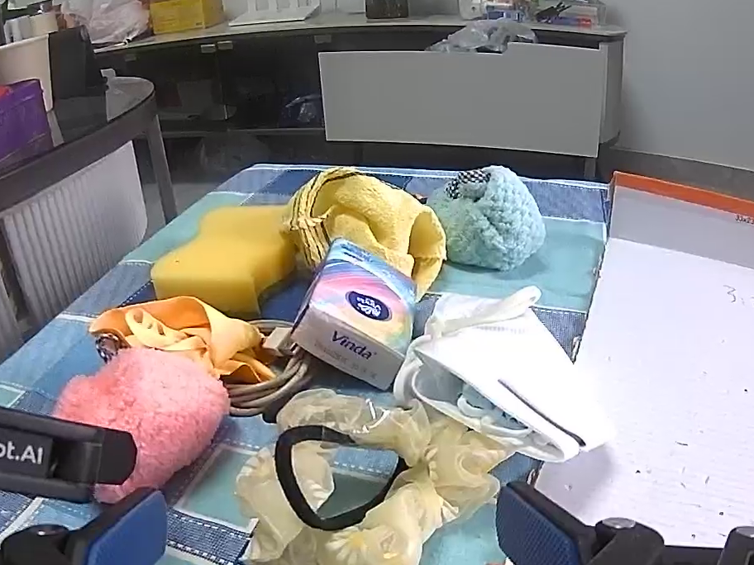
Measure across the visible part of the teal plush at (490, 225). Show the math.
Real span ≈ 6.1 cm
Endpoints: (471, 171), (506, 269)
Apparent span = sqrt((506 - 471)^2 + (269 - 171)^2) = 104 px
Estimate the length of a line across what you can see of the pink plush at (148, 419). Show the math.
Real span ≈ 4.7 cm
Endpoints: (113, 359), (177, 470)
Apparent span = sqrt((177 - 113)^2 + (470 - 359)^2) = 128 px
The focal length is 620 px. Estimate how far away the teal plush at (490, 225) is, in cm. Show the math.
Depth = focal length * real span / apparent span = 620 * 6.1 / 104 = 36.4 cm
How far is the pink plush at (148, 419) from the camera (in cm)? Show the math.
Depth = focal length * real span / apparent span = 620 * 4.7 / 128 = 22.8 cm
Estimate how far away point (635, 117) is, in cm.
143.2
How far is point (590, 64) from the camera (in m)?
1.02
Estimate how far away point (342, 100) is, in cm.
122.2
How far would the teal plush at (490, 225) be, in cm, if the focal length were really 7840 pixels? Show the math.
Depth = focal length * real span / apparent span = 7840 * 6.1 / 104 = 459.8 cm
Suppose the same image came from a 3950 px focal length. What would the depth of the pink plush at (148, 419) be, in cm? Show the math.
Depth = focal length * real span / apparent span = 3950 * 4.7 / 128 = 145.0 cm
